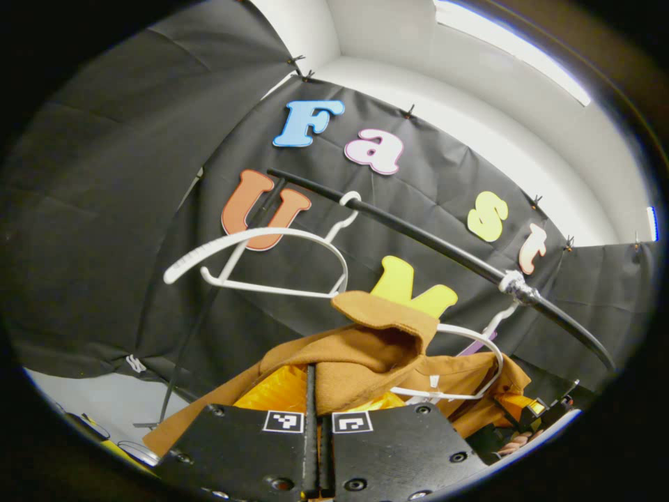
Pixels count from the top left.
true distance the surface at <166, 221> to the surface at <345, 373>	860 millimeters.
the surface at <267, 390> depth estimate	83 millimeters.
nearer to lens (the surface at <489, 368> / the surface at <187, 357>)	The surface at <489, 368>.
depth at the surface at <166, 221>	648 millimeters.
